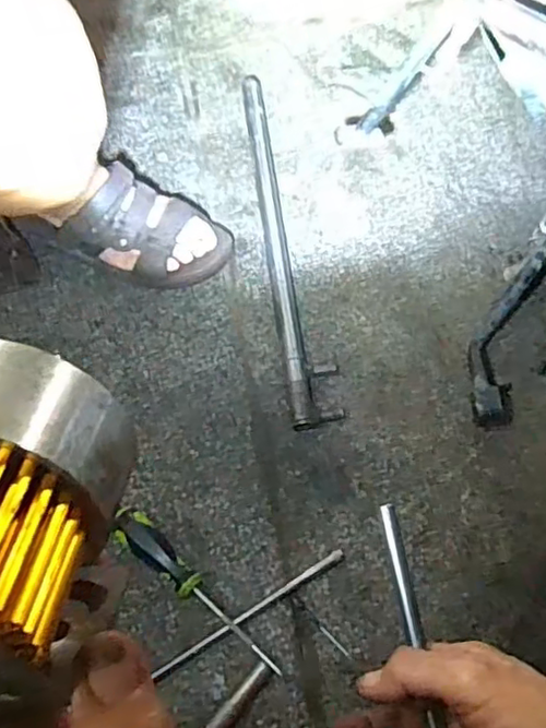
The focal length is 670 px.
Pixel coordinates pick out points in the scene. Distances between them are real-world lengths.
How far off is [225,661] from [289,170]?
591 mm

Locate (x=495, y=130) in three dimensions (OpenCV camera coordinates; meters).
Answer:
(0.291, -0.302, 0.903)

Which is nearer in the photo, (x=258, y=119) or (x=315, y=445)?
(x=315, y=445)

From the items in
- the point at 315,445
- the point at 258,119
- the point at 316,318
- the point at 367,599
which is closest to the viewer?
the point at 367,599

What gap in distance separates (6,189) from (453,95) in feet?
2.167

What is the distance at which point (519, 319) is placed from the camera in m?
0.762

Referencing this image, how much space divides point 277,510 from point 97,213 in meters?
0.380

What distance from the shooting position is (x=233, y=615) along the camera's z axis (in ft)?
2.035

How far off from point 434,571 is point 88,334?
454mm

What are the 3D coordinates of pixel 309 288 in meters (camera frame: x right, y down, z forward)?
(0.043, -0.086, 0.798)

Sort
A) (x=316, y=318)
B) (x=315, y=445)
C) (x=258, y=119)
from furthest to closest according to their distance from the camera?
(x=258, y=119)
(x=316, y=318)
(x=315, y=445)

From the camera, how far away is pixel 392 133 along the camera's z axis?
0.906m

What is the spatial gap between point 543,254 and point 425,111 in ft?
1.030

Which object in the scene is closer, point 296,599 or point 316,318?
point 296,599

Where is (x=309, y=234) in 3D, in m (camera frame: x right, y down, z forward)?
(0.045, -0.155, 0.837)

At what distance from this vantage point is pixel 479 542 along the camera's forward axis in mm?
648

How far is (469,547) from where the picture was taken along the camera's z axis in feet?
2.120

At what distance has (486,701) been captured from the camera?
266mm

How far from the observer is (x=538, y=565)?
635 mm

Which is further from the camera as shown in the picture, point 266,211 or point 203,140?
point 203,140

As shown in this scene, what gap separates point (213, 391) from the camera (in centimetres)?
73.9

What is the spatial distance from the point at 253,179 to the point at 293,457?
1.238 ft

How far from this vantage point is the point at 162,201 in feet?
2.637
